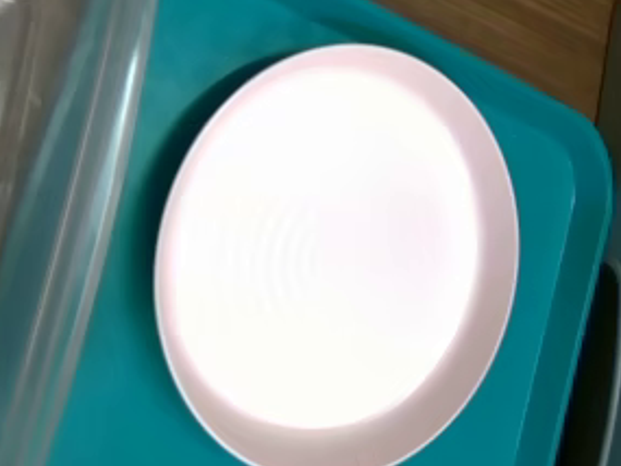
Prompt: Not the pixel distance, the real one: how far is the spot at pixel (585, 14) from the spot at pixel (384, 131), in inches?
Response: approx 6.7 inches

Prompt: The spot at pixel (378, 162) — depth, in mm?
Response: Somewhere near 325 millimetres.

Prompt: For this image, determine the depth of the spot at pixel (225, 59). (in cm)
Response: The depth is 29.0 centimetres.

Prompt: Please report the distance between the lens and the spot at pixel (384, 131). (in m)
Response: It's 0.321 metres away.

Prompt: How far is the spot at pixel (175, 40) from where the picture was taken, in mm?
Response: It's roughly 279 millimetres from the lens.

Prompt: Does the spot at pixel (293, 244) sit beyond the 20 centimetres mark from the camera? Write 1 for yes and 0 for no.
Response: 1

